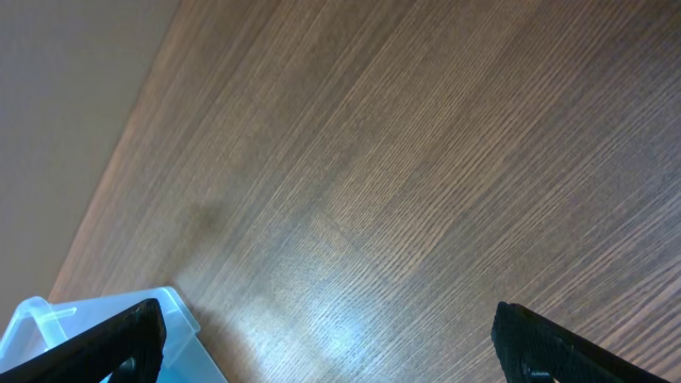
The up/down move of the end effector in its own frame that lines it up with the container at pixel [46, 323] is 147 mm down.
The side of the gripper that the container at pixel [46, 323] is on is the left.
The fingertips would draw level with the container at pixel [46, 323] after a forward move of 138 mm.
